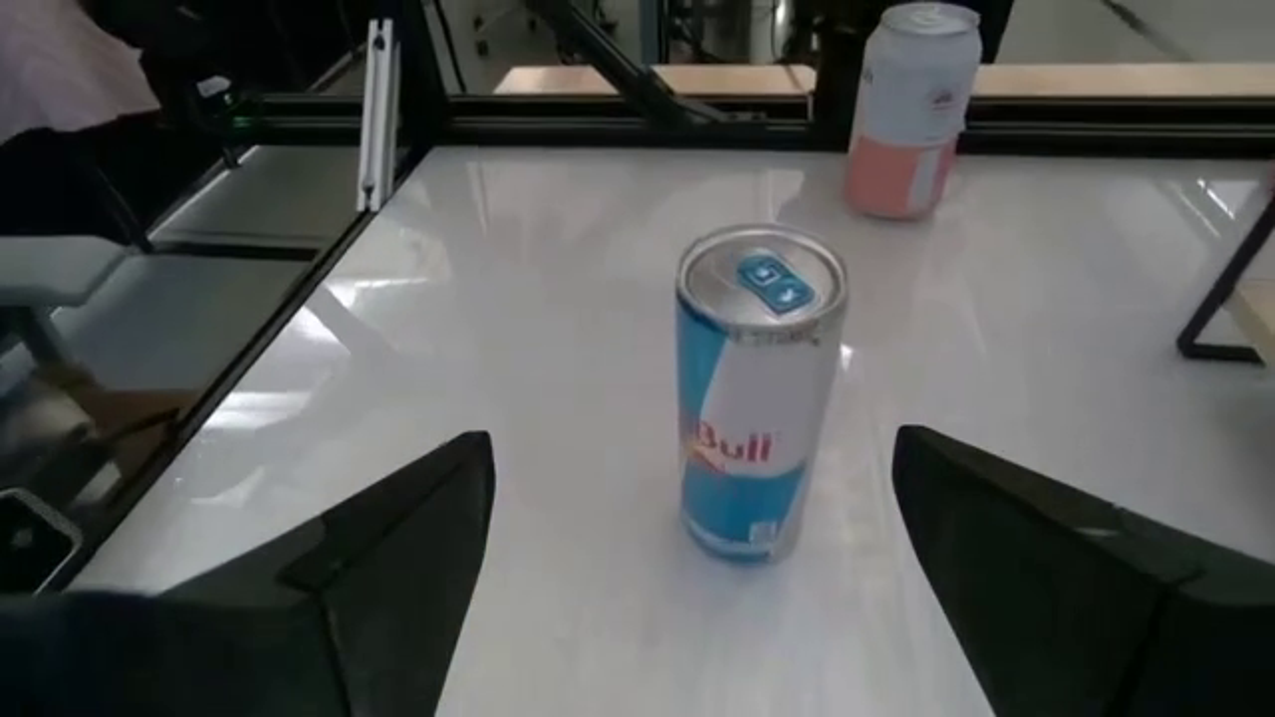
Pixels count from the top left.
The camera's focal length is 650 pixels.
Question: Please tell me the depth of the can located at column 758, row 399 as seen from the camera. (in mm) Roughly is fine.
Answer: 200mm or so.

Question: Find the true width of the can located at column 758, row 399. (in mm) Roughly is fine.
Answer: Around 49mm across.

